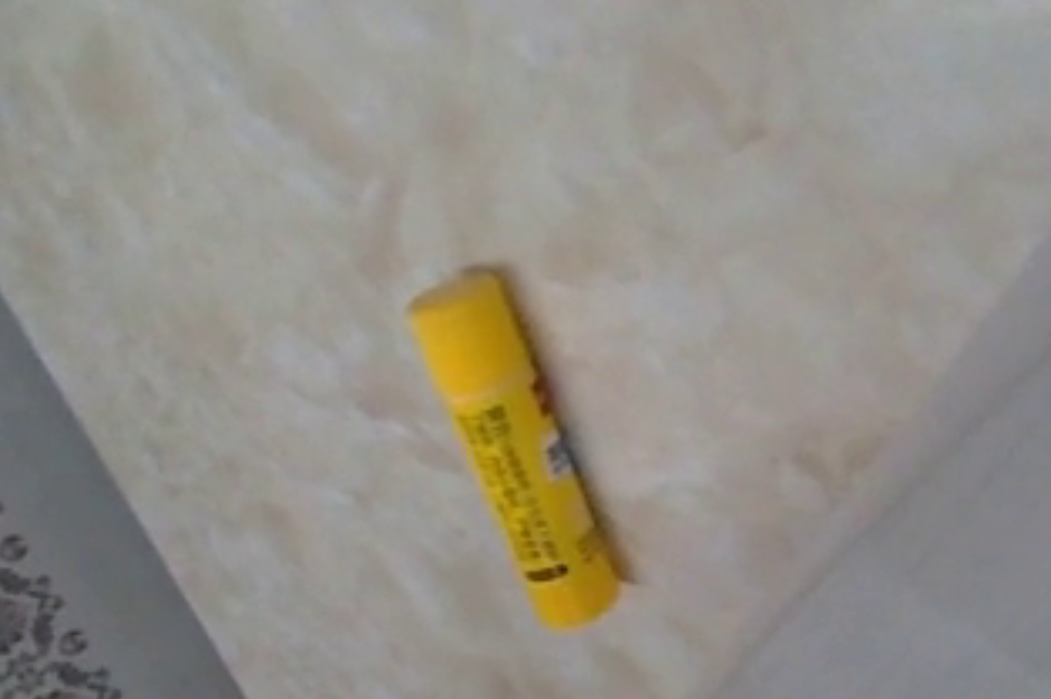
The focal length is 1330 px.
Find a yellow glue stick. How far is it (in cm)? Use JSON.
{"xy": [512, 448], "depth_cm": 34.0}
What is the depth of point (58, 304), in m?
0.58
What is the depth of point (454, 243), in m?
0.35
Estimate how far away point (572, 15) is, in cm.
27.4
